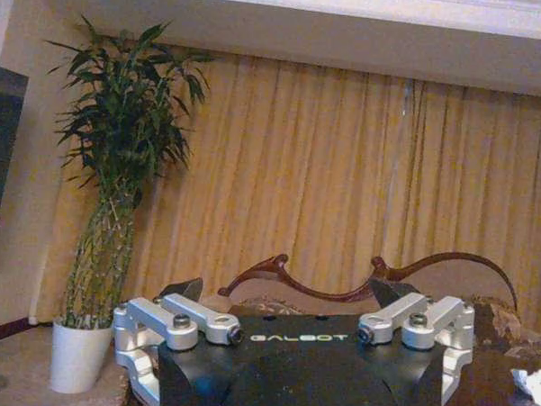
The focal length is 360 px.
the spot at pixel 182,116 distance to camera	2.8 metres
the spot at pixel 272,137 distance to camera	2.7 metres
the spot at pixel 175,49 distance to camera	2.7 metres
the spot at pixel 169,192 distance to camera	2.7 metres
